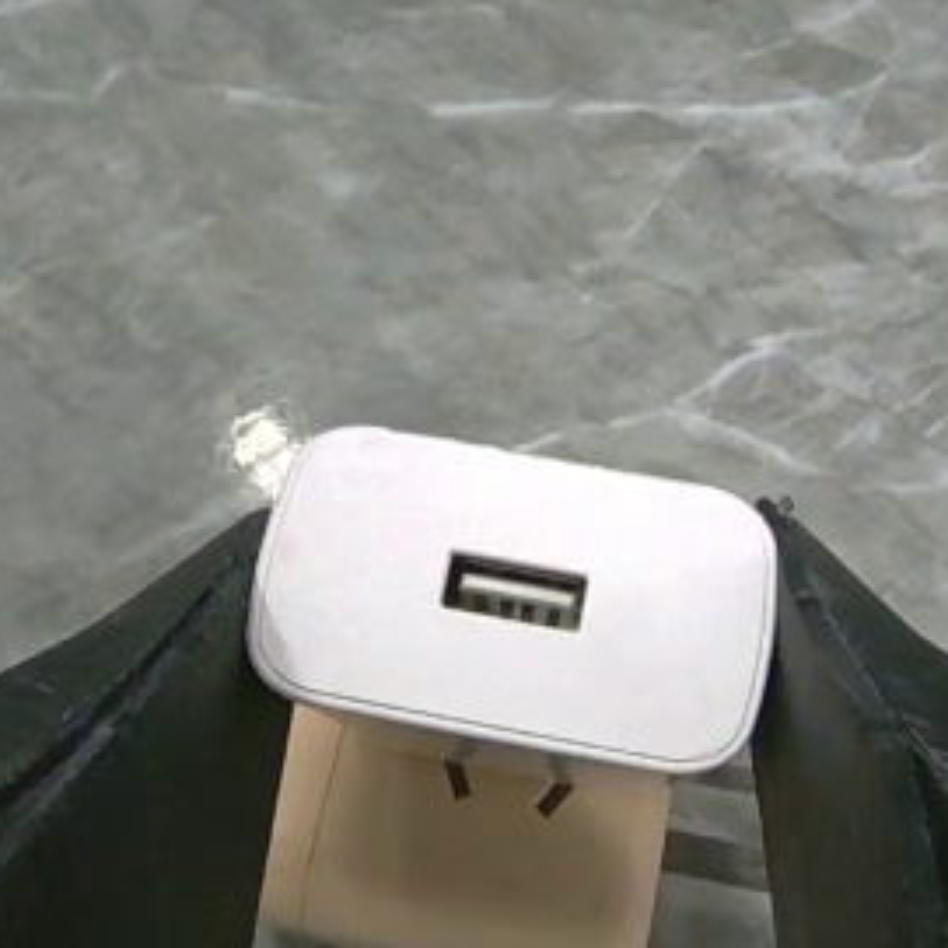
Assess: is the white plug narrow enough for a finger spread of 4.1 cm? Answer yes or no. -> yes
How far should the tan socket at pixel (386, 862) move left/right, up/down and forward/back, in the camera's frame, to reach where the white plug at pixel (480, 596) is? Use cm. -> right 1.5 cm, up 4.1 cm, back 4.8 cm
